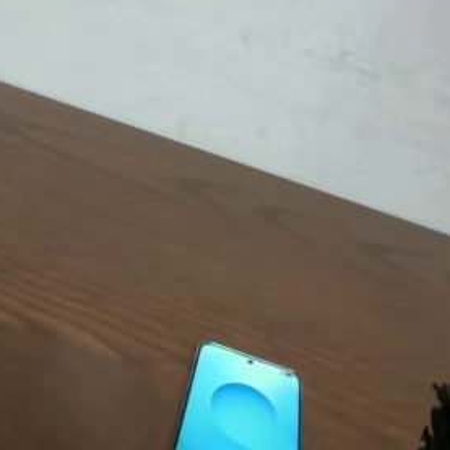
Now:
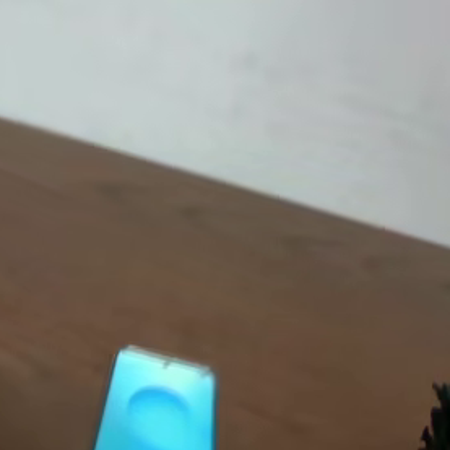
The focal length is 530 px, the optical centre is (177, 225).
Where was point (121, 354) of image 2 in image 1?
[204, 348]
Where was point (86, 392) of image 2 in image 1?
[169, 383]
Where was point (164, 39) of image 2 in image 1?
[253, 38]
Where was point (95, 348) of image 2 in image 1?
[176, 340]
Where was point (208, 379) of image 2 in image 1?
[294, 378]
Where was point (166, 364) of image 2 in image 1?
[250, 361]
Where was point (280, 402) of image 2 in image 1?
[365, 411]
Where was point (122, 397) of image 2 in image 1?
[206, 391]
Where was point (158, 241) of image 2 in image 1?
[238, 239]
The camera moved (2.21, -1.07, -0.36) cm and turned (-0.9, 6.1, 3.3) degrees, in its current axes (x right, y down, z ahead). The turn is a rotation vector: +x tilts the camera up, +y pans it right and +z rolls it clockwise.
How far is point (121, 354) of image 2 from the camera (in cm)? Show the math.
In image 1: (204, 348)
Lens distortion: small
Corrected for the turn = (204, 348) rotated by (0.9, -6.1, -3.3) degrees = (154, 339)
Parallax in x = 154 - 121 = 33 px
Pixels from centre = 154 - 177 = -23 px
Depth = (focal length * move right - pixels from centre * move ahead) / parallax = (530 * 2.21 - (-23) * (-0.36)) / 33 = (1171.3 - 8.28) / 33 = 1163.02 / 33 = 35.2 cm
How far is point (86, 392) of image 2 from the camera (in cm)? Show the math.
In image 1: (169, 383)
Lens distortion: small
Corrected for the turn = (169, 383) rotated by (0.9, -6.1, -3.3) degrees = (121, 377)
Parallax in x = 121 - 86 = 35 px
Pixels from centre = 121 - 177 = -56 px
Depth = (focal length * move right - pixels from centre * move ahead) / parallax = (530 * 2.21 - (-56) * (-0.36)) / 35 = (1171.3 - 20.16) / 35 = 1151.14 / 35 = 32.9 cm
